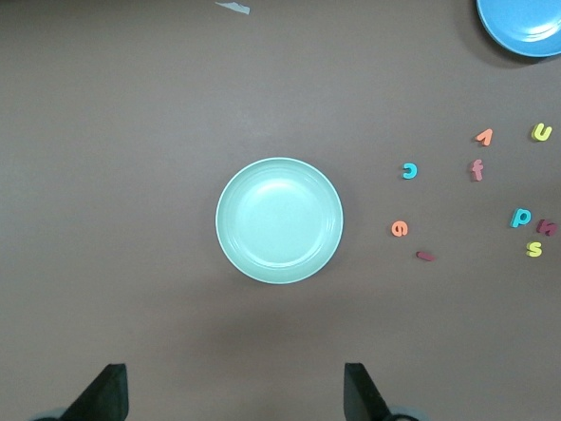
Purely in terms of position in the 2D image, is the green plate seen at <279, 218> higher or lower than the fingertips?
Higher.
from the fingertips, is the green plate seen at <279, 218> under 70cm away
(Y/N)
Y.
